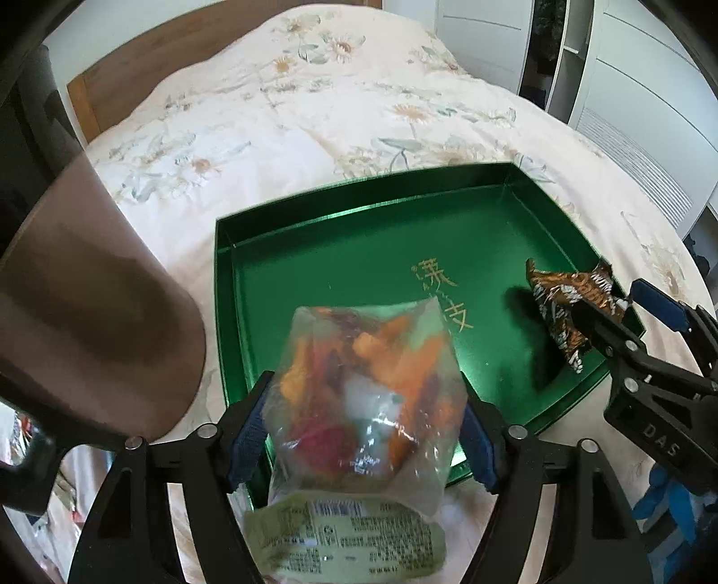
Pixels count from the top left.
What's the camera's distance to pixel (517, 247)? Depth: 214 millimeters.
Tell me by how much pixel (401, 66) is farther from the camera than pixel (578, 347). by 470 millimeters
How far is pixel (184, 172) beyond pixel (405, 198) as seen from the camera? The gap is 63 millimeters.
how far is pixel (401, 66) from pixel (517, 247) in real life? Estimated: 779 millimeters.
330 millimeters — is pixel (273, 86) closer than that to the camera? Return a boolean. False
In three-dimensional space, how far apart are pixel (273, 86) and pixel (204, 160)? approx 509 millimeters
